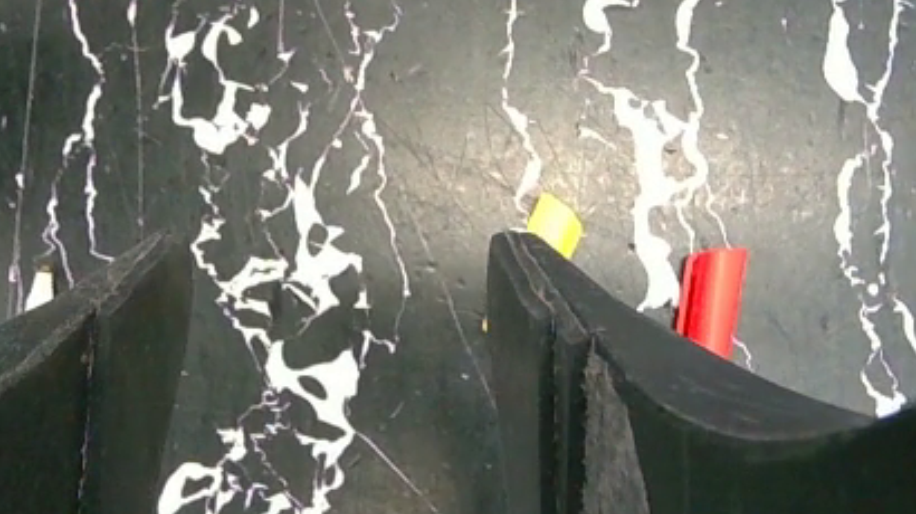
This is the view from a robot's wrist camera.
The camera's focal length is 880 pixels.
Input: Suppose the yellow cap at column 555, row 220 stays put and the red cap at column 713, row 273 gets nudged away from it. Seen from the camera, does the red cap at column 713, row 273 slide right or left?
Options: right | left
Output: right
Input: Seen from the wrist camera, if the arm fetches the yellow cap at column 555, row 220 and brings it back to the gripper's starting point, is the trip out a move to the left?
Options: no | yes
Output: no
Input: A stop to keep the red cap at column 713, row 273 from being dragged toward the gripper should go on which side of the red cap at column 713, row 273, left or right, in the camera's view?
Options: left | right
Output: left
